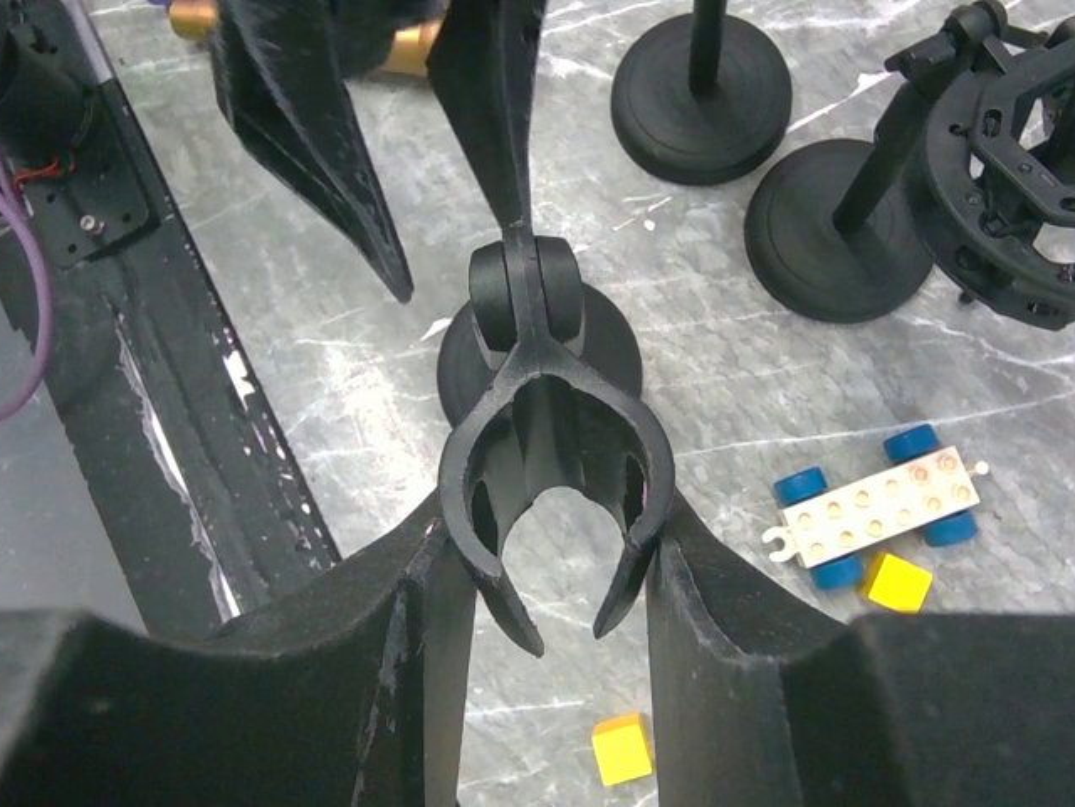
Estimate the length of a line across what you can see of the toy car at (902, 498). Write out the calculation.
True size ≈ 11.2 cm
Edges: (783, 545), (986, 466)
Size in pixels = √((986 - 783)² + (545 - 466)²) = 218 px
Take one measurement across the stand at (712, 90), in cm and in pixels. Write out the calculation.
True size ≈ 10.9 cm
Edges: (630, 157), (772, 43)
Size in pixels = √((772 - 630)² + (157 - 43)²) = 182 px
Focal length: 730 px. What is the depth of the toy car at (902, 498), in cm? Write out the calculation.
Depth = focal length × true size / size in pixels = 730 × 11.2 / 218 = 37.5 cm
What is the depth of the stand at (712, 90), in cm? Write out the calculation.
Depth = focal length × true size / size in pixels = 730 × 10.9 / 182 = 43.7 cm
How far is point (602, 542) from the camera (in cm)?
41.3
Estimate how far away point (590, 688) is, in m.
0.400
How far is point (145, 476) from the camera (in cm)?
43.9
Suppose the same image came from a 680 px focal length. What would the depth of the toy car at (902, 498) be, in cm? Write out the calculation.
Depth = focal length × true size / size in pixels = 680 × 11.2 / 218 = 34.9 cm
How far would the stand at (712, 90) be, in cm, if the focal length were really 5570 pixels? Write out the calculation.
Depth = focal length × true size / size in pixels = 5570 × 10.9 / 182 = 333.6 cm
